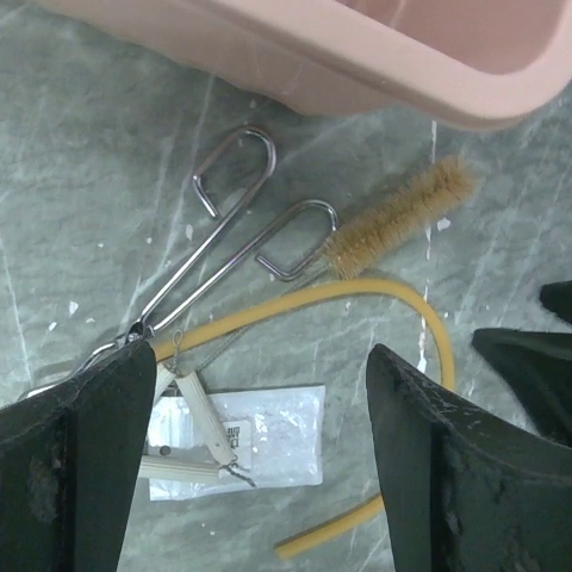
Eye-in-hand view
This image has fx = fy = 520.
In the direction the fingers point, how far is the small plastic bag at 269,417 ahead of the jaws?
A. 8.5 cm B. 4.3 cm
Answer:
B
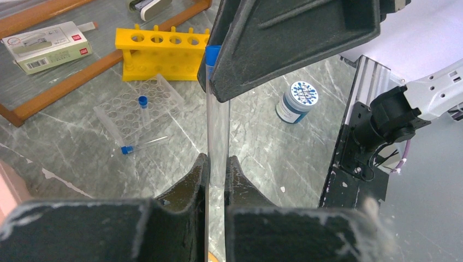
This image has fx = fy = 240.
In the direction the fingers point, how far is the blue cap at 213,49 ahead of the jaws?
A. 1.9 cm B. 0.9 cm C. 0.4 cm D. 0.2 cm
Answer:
A
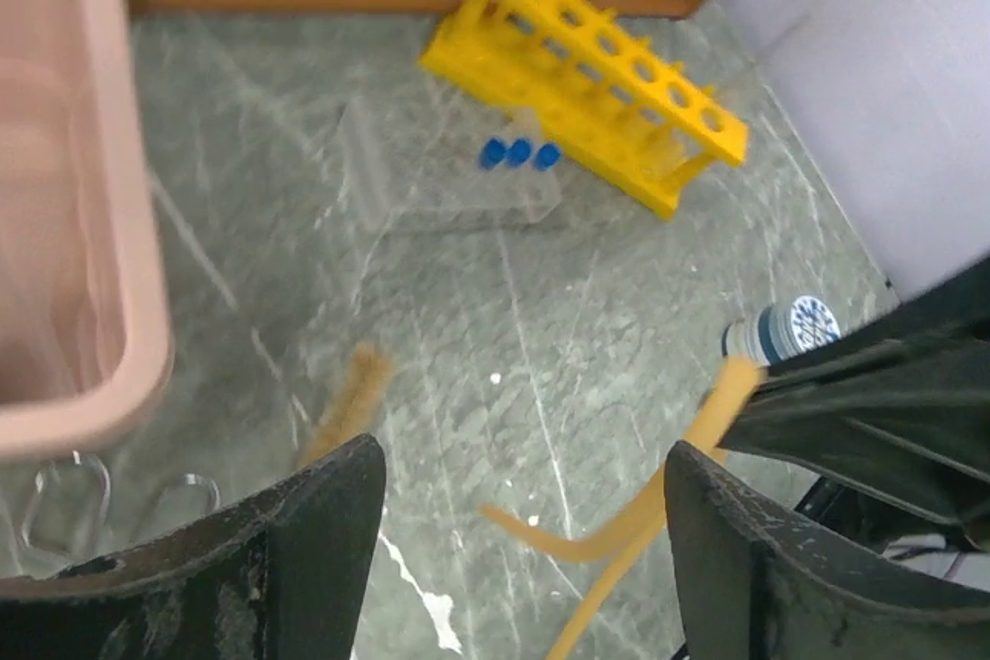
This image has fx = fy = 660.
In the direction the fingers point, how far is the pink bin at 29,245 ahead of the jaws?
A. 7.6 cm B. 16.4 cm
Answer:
B
